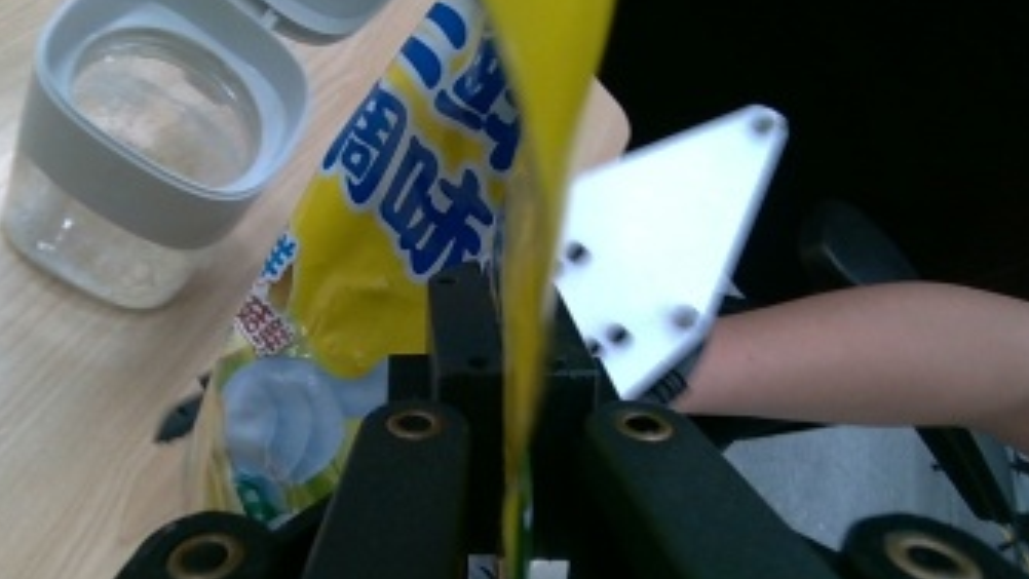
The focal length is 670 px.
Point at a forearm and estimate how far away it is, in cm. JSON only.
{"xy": [907, 352], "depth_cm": 31.4}
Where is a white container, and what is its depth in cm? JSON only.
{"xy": [167, 103], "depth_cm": 29.3}
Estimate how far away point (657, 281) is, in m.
0.164
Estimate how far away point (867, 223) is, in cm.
46.4
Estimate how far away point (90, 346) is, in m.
0.258
